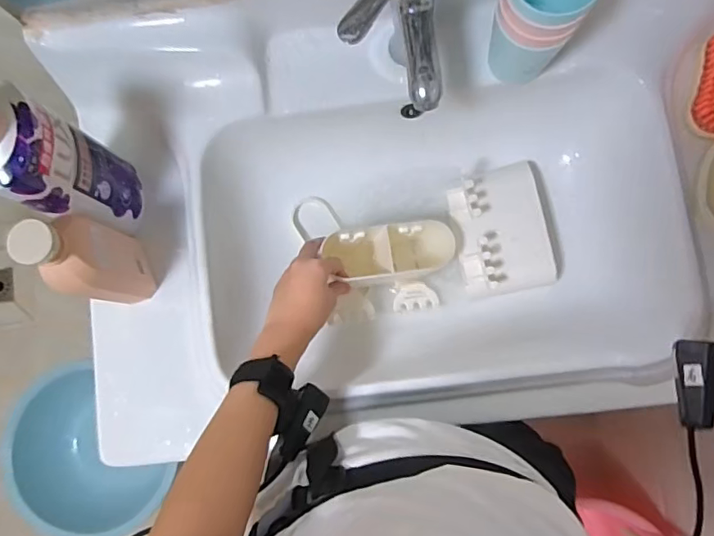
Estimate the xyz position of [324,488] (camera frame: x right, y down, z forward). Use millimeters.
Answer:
(-25, 169, 397)

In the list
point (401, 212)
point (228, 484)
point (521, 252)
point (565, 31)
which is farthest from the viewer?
point (401, 212)

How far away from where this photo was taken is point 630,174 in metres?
0.592

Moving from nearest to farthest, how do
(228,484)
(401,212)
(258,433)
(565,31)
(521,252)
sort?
1. (228,484)
2. (258,433)
3. (565,31)
4. (521,252)
5. (401,212)

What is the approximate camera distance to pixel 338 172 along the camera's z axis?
2.154 feet

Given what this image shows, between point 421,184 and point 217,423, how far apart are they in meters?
0.407

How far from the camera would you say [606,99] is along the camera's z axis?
59.9 cm

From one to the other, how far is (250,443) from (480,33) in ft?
1.580

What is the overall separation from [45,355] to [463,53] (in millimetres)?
1354

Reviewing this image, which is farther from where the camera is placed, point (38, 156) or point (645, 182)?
point (645, 182)

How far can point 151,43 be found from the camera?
55.9 centimetres

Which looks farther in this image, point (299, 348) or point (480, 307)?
point (480, 307)

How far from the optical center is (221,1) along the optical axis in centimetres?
54.3

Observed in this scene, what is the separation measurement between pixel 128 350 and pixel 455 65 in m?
0.490

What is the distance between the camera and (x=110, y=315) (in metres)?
0.581

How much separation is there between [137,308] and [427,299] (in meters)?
0.342

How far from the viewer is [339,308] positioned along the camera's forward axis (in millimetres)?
632

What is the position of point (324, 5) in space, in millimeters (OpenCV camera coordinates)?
(-35, -289, 576)

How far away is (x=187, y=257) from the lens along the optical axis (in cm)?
58.5

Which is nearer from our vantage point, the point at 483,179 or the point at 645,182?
the point at 645,182

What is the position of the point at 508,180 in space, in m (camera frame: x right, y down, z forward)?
(0.187, -0.107, 0.635)

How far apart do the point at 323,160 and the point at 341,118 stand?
0.178 feet

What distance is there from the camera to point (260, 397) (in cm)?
42.8
